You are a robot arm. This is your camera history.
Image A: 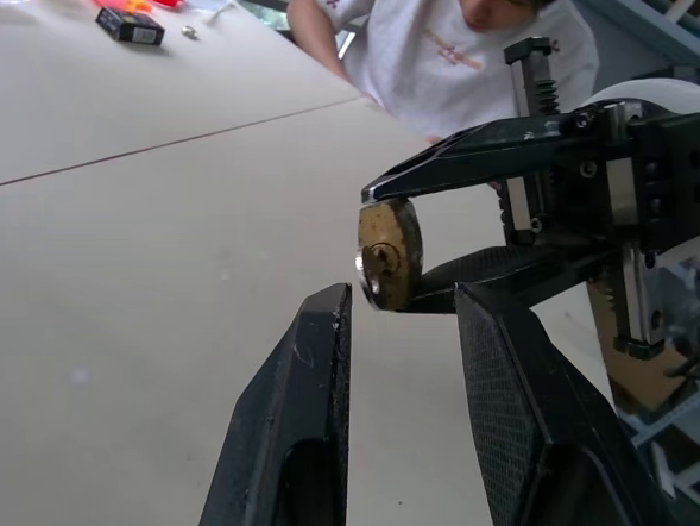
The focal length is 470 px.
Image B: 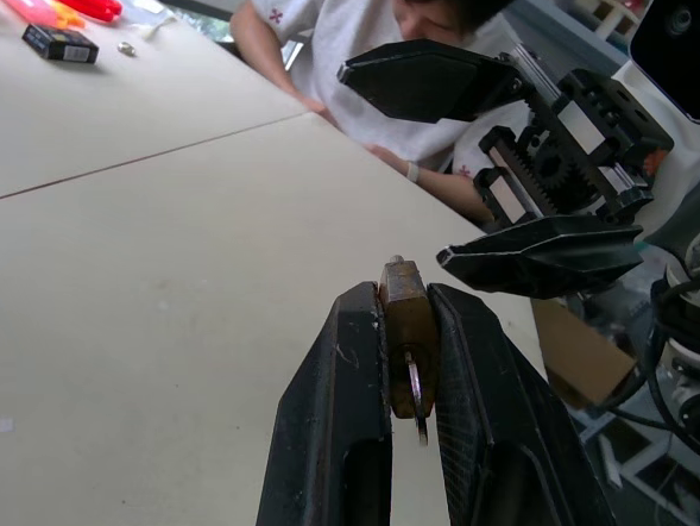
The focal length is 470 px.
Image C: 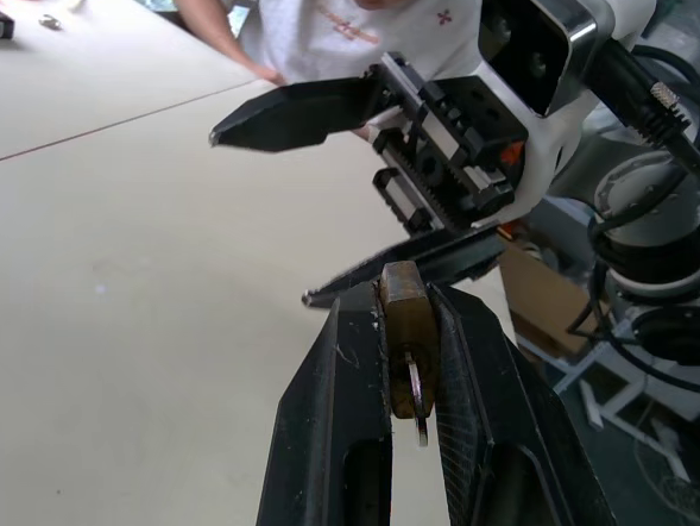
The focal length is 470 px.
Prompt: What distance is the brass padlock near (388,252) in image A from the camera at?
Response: 0.115 m

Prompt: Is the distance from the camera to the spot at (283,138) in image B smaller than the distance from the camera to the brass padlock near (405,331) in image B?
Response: nope

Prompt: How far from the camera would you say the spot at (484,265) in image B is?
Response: 0.123 m

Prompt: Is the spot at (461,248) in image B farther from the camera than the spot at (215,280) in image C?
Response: nope

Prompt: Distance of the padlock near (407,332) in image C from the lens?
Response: 0.087 m

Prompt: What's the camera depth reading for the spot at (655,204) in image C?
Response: 0.228 m

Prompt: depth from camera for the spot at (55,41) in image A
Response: 0.353 m

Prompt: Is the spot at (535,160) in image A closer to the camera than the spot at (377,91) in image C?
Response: yep

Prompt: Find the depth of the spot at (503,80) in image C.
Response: 0.159 m

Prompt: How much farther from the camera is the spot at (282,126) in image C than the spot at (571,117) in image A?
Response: 0.041 m

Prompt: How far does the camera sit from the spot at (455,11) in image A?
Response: 0.772 m

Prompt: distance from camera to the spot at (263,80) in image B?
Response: 0.654 m

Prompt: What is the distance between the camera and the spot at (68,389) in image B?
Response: 0.194 m

